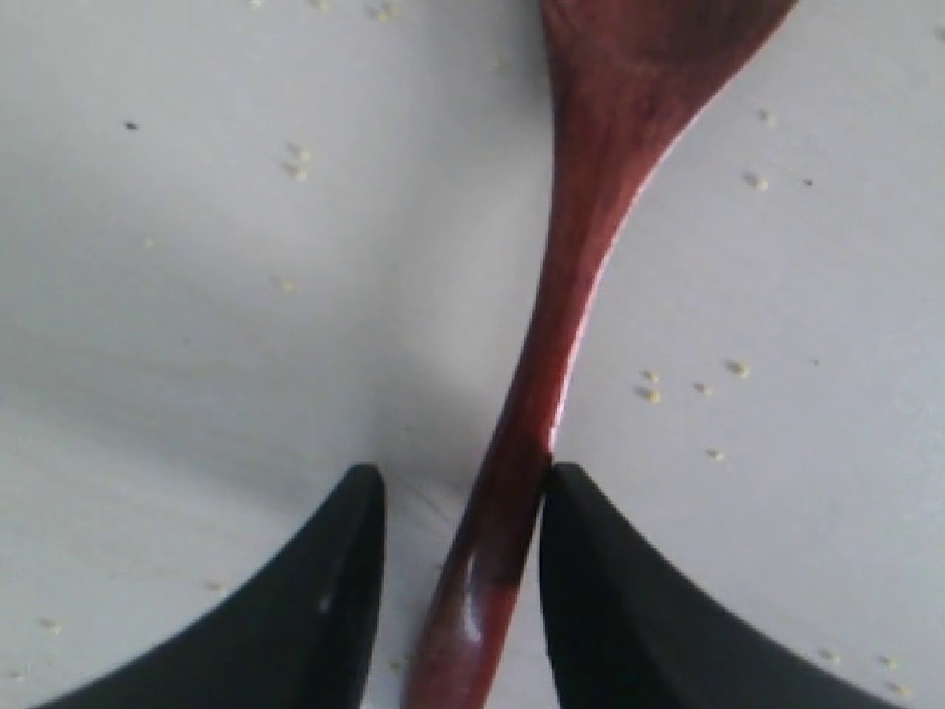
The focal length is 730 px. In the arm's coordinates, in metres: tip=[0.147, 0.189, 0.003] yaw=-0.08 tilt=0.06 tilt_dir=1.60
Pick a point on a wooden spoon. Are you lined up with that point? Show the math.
Wooden spoon: at (638, 65)
Going straight down, the gripper lands at: (466, 514)
Offset right in the picture ~ 0.023 m
Offset up in the picture ~ 0.071 m
Picture right, in the arm's axes = (cos(yaw), sin(yaw)) = (cos(-0.08), sin(-0.08)) = (0.997, -0.080)
Picture up, in the arm's axes = (-sin(yaw), cos(yaw)) = (0.080, 0.997)
Move = offset right * picture right + offset up * picture up = 0.023 * (0.997, -0.080) + 0.071 * (0.080, 0.997) = (0.029, 0.069) m
Target = tip + move = (0.147, 0.189) + (0.029, 0.069) = (0.176, 0.258) m
Length of the move = sqrt(0.029**2 + 0.069**2) = 0.075 m
Lined up (within 0.02 m)? 0.075 >= 0.02, so no
